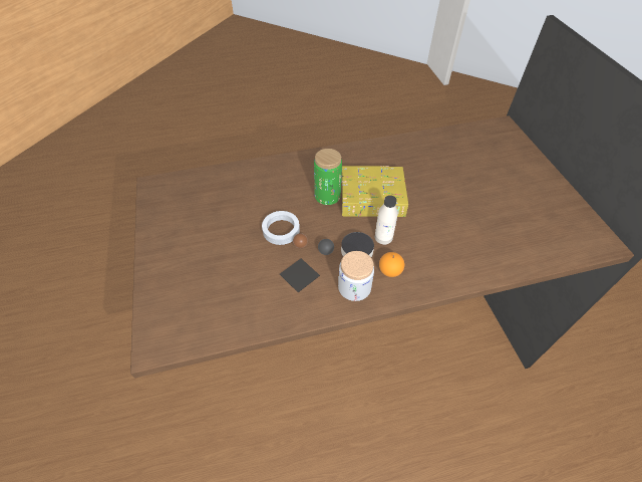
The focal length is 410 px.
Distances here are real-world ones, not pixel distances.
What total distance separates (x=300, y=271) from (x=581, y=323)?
1.441 m

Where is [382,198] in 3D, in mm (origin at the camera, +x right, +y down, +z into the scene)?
(172, -119, 1153)

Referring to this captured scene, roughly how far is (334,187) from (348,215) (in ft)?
0.298

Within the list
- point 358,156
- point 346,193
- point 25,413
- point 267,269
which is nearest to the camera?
point 267,269

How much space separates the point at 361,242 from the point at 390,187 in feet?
0.683

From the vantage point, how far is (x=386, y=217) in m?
1.037

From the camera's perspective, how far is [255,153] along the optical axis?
8.319 ft

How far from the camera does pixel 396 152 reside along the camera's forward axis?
1.357m

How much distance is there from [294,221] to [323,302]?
25.6cm

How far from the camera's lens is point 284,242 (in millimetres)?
1115

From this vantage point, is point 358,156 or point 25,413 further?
point 25,413

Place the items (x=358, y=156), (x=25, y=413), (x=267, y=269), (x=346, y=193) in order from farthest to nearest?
(x=25, y=413)
(x=358, y=156)
(x=346, y=193)
(x=267, y=269)

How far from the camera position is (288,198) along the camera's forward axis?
1.228m

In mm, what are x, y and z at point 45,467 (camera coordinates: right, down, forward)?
(-982, 807, 1474)

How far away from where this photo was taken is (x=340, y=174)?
113.8 centimetres

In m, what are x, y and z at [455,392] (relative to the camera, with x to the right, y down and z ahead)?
(0.533, 0.596, 1.633)

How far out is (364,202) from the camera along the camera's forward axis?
1.144 metres

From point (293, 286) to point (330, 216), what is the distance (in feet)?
0.841

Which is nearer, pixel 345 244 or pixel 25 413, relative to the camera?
pixel 345 244

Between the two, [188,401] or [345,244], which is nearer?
[345,244]

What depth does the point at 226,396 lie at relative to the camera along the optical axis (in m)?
1.627

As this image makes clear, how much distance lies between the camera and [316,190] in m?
1.181

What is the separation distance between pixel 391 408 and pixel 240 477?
60.4 cm
